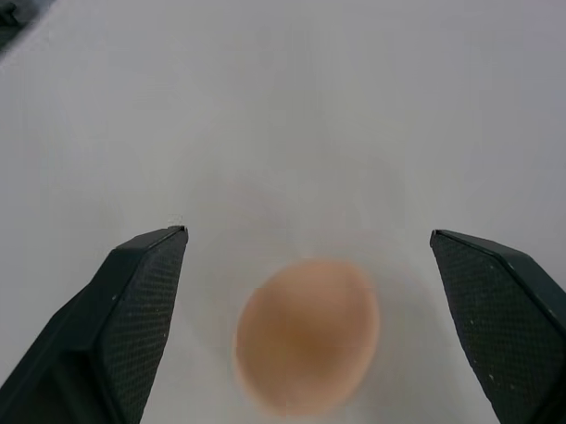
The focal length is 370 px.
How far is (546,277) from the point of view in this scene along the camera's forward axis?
0.220 feet

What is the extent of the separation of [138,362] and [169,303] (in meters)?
0.021

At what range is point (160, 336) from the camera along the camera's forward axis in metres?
0.082

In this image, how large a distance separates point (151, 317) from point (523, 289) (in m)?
0.072

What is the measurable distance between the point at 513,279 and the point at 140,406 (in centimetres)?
7.6

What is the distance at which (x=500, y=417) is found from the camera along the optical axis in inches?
2.77

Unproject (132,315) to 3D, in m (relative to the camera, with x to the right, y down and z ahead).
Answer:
(-0.028, 0.019, 0.067)

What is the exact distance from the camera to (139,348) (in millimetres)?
70

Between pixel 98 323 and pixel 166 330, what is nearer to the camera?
pixel 98 323

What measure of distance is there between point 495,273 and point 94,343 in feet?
0.243

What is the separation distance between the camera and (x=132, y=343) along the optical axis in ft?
0.219

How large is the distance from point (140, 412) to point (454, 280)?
0.251 feet

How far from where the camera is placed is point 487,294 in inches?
2.94

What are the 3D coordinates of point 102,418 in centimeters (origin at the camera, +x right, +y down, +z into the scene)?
(-3.1, 3.6, 6.2)

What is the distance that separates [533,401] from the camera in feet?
0.203

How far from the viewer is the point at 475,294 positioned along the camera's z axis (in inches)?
3.11

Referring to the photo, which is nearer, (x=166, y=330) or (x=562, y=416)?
(x=562, y=416)

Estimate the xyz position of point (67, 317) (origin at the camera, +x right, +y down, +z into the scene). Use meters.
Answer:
(-0.036, 0.018, 0.060)

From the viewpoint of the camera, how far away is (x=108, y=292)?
0.064m
